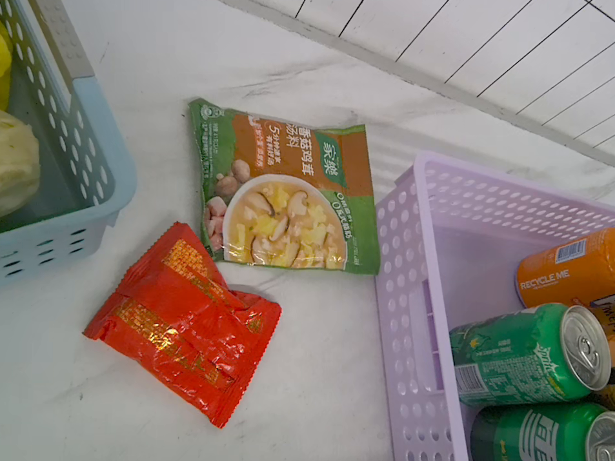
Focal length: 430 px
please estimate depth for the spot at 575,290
Seen from the camera, the spot at 575,290 lies at a depth of 0.389 meters.
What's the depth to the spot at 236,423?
The z-distance from the camera to the spot at 236,423 is 0.276 meters.
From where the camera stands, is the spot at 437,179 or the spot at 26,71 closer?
In the comparison between the spot at 437,179 and the spot at 26,71, the closer to the camera is the spot at 26,71.
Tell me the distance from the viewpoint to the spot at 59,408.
The distance from the camera to the spot at 59,408 comes out to 0.236 meters.
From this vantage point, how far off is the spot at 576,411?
The camera is separated from the spot at 576,411 by 0.285 meters.
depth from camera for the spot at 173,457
Looking through the camera, the spot at 173,457 is about 0.253 meters away.
